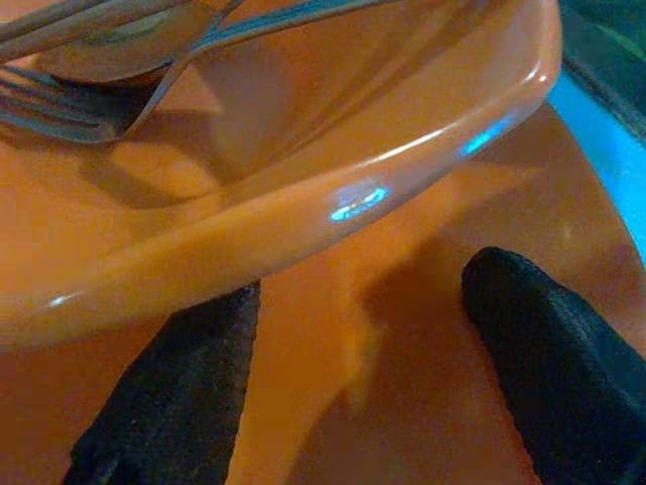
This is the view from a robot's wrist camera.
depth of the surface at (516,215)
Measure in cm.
About 11.3 cm
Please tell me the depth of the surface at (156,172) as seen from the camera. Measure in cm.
About 11.4 cm
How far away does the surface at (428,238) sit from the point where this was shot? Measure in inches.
About 4.3 in
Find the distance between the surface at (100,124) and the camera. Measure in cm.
About 11.8 cm
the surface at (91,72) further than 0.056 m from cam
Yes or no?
Yes
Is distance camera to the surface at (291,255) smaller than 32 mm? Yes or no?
No
